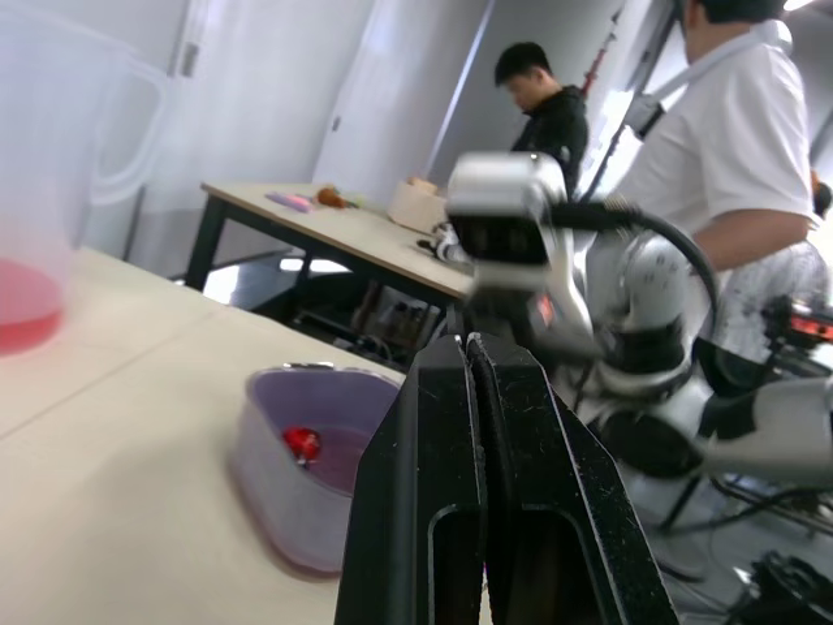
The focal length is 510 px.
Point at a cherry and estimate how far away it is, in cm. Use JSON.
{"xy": [301, 443], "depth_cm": 40.1}
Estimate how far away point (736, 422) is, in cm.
34.7
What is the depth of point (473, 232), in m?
0.23
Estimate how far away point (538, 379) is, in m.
0.07
